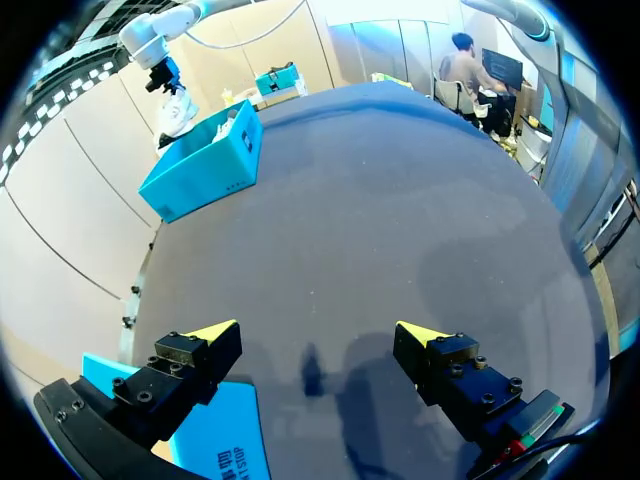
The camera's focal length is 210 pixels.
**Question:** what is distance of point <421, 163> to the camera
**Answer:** 14.7 in

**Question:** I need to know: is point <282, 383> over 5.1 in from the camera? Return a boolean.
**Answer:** true

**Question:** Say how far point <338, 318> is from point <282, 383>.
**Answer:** 4.4 in

